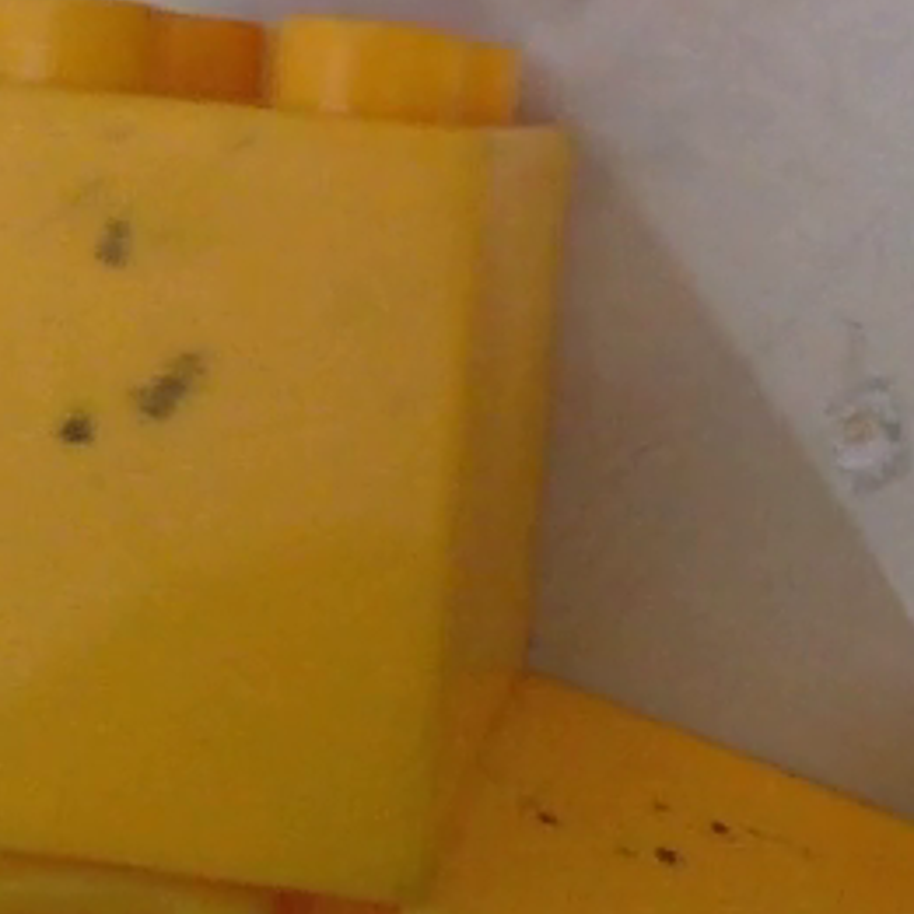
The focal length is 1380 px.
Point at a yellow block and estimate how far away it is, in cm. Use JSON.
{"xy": [190, 376], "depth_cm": 6.5}
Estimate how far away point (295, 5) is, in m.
0.09
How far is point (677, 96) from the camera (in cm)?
9.3
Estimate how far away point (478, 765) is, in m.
0.08
